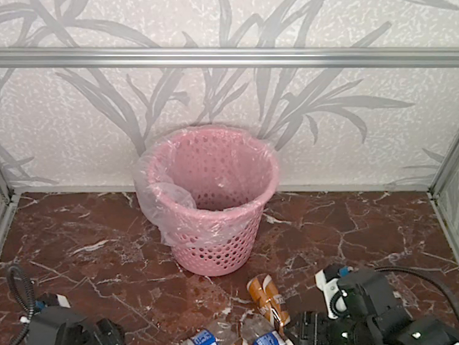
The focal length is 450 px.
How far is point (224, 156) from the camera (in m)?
1.053
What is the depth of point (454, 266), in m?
1.094
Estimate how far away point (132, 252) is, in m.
1.109
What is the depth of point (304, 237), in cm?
114.3
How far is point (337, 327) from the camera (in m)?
0.706
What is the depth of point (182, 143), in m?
0.996
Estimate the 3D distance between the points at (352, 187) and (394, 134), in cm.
18.5
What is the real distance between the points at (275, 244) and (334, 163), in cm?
30.1
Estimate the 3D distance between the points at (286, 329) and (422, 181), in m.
0.748
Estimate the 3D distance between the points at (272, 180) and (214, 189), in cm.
23.0
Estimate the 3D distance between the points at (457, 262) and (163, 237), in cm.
73.0
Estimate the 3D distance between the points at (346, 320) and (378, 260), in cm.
45.0
